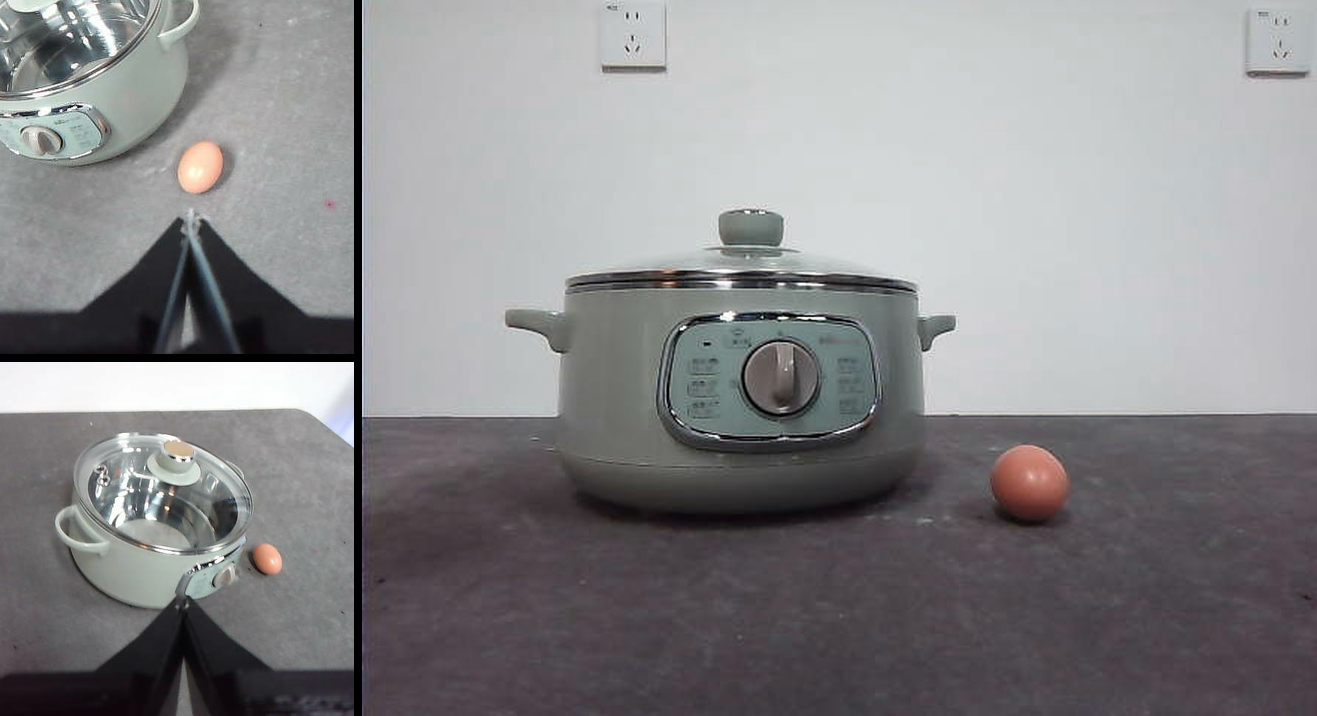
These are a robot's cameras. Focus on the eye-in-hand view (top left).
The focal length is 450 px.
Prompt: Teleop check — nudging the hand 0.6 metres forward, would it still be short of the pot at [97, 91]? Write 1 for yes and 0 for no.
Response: 0

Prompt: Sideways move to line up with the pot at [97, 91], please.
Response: 0.090 metres left.

